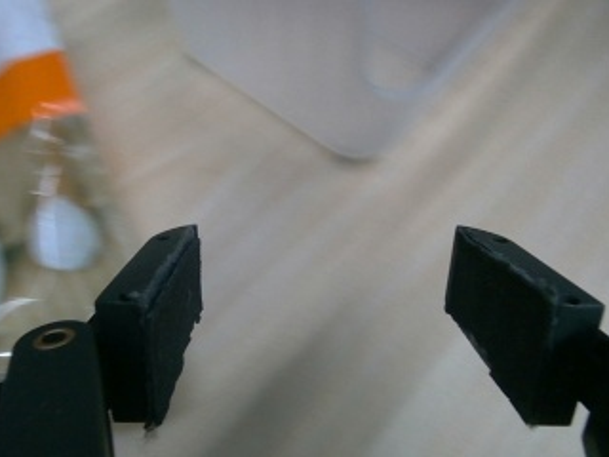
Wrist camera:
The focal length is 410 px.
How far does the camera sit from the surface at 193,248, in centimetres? 8.8cm
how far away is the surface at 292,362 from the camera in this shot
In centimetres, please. 15.1cm
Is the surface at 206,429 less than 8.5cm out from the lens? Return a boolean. false
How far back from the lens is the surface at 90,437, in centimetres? 4.6cm
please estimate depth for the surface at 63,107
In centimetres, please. 19.5cm
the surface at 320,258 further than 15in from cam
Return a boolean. false
